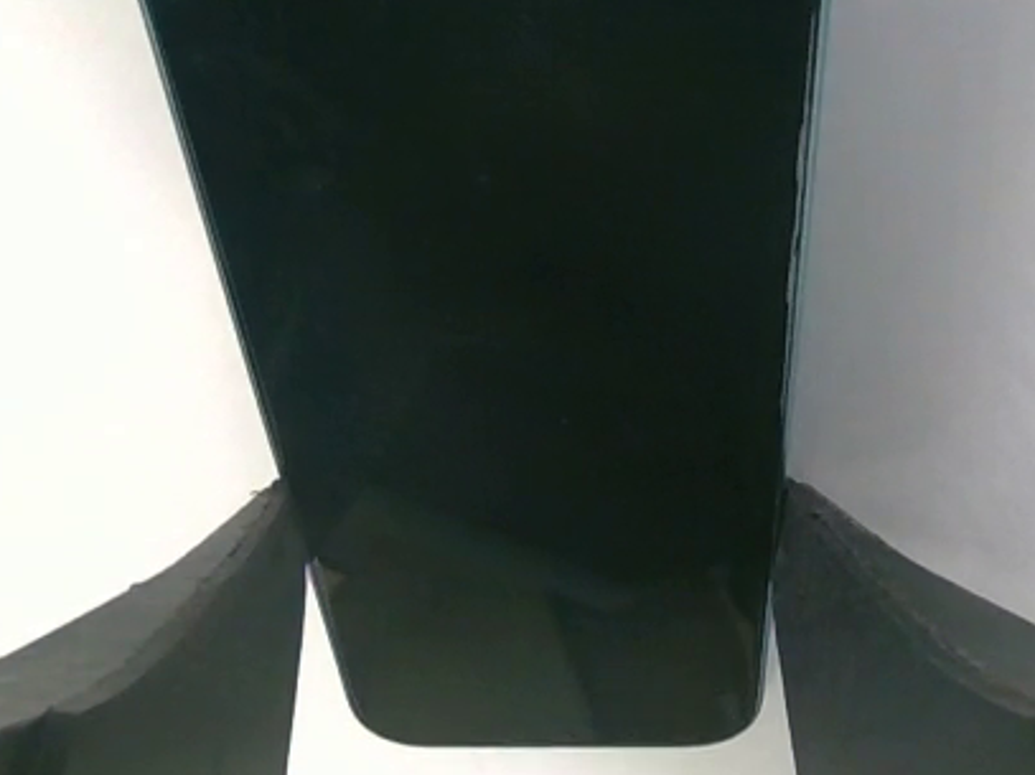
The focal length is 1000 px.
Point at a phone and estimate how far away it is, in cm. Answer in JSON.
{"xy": [486, 54], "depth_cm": 10.2}
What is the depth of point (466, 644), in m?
0.154
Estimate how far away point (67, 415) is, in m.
0.215
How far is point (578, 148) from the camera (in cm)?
10.7
